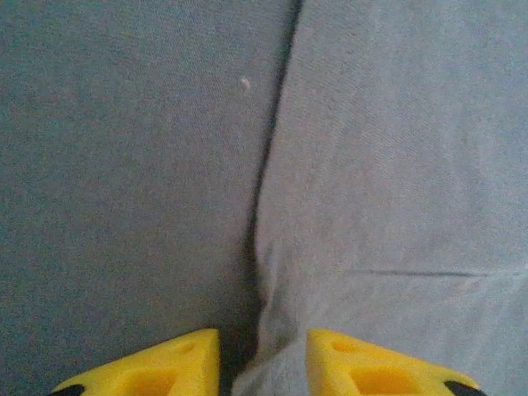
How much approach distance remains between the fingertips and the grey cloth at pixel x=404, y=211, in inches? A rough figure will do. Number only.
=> 2
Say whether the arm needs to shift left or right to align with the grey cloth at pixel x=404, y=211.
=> right
